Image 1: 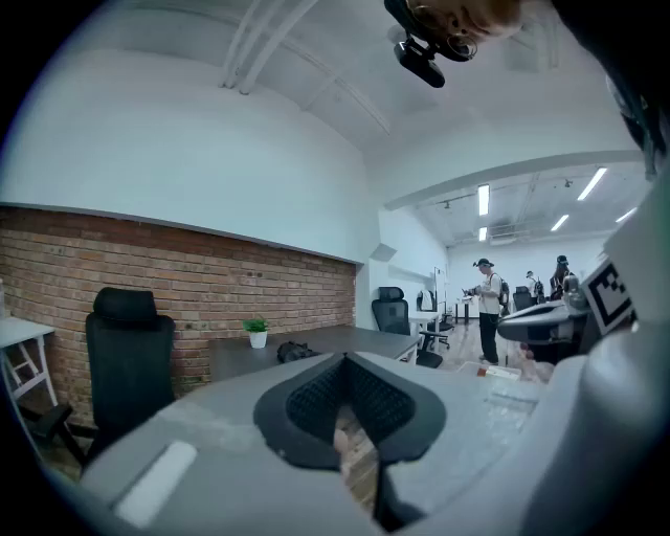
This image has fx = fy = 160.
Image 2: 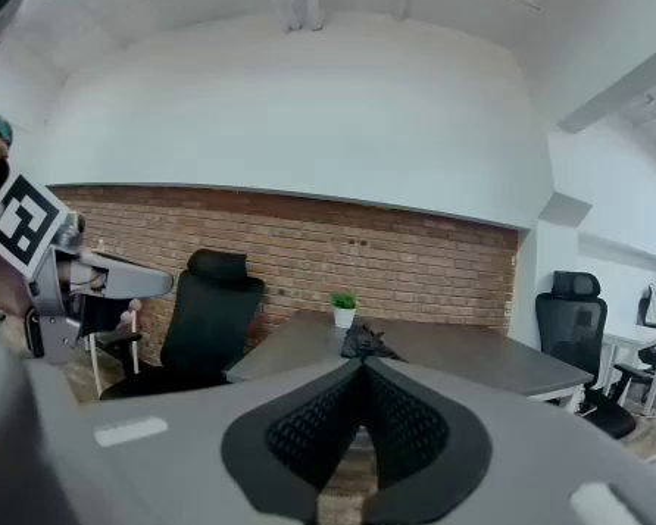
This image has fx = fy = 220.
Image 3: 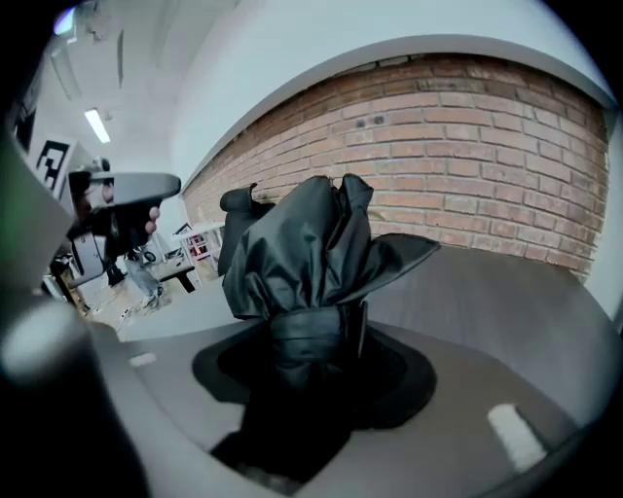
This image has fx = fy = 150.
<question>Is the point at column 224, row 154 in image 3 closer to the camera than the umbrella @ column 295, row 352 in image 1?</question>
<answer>no</answer>
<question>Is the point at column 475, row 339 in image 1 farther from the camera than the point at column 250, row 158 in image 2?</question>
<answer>yes</answer>
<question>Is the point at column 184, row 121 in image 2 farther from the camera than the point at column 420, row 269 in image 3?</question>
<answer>yes</answer>
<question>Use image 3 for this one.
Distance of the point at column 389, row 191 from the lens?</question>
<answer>0.48m</answer>
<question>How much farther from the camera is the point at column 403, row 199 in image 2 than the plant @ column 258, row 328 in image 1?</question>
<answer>0.33m</answer>
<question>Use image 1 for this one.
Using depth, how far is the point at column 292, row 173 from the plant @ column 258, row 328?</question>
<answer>1.17m</answer>
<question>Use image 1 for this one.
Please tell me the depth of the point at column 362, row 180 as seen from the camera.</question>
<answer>1.86m</answer>
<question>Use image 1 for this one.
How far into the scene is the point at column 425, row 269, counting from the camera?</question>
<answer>3.20m</answer>
